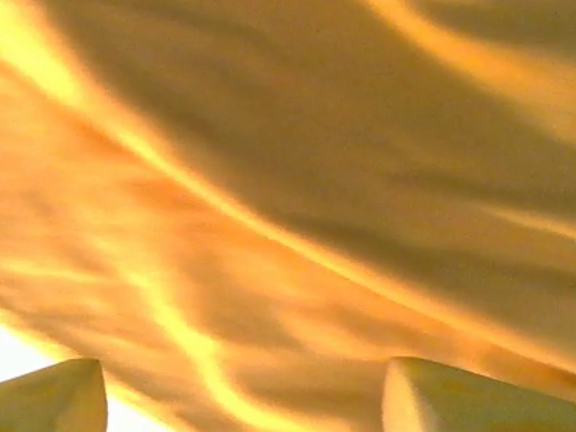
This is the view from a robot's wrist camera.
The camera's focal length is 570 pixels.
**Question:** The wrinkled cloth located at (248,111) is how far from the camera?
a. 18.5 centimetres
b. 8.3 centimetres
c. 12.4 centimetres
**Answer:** a

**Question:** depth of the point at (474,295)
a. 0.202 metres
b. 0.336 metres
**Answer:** a

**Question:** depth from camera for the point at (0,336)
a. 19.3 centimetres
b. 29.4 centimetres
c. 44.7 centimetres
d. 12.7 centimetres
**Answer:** a

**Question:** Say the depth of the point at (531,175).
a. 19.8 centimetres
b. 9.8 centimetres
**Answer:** a

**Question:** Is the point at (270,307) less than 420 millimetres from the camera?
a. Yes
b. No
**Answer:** a

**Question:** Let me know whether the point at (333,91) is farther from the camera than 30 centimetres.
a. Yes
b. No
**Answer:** b

